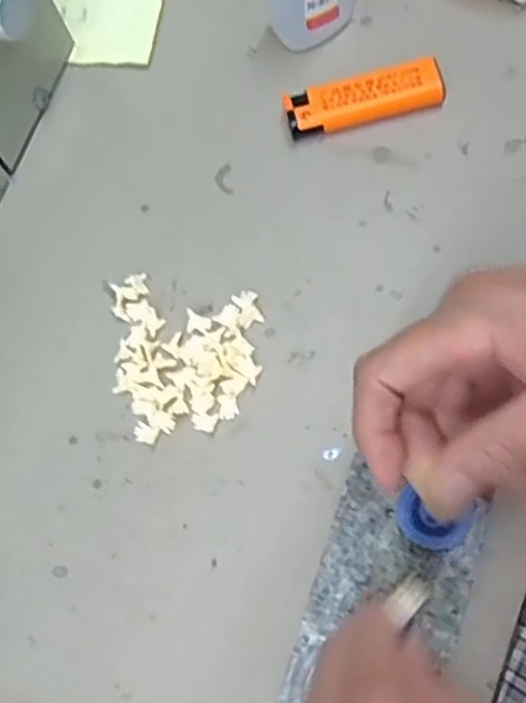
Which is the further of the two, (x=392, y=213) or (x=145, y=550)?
(x=392, y=213)

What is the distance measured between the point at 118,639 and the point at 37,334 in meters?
0.153

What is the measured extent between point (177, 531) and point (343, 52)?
10.52 inches

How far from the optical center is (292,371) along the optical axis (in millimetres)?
336

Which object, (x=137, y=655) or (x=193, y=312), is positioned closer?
(x=137, y=655)

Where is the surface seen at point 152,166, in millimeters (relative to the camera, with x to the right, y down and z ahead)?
(-57, -96, 382)

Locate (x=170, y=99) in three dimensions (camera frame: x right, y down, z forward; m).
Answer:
(-0.049, -0.134, 0.393)

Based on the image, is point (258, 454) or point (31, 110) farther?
point (31, 110)

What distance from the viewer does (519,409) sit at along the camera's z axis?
0.230m

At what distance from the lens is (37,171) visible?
389 millimetres

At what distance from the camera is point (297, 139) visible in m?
0.375

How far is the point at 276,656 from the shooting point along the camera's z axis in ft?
0.973

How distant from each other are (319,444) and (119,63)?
23.9cm

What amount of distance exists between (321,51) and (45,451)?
0.831 feet

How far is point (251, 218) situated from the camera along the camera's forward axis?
367 millimetres

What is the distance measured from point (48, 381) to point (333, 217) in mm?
163

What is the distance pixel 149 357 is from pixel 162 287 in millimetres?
38

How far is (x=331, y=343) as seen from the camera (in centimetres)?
33.9

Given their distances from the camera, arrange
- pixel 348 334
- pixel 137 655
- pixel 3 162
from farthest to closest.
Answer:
pixel 3 162 > pixel 348 334 > pixel 137 655

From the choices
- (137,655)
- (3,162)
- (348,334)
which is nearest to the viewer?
(137,655)

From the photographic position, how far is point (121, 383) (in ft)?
1.125

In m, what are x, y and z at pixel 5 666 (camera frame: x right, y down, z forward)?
(-0.112, 0.138, 0.309)

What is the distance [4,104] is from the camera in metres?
0.388
